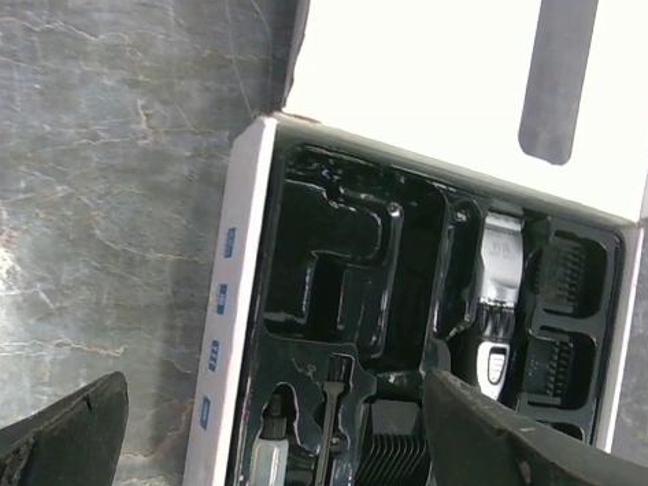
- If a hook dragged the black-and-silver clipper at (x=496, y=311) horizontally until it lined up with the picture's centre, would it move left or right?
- Left
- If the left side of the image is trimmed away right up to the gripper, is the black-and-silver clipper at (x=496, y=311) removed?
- No
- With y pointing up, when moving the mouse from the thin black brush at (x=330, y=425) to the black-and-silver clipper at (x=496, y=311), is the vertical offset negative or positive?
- Positive
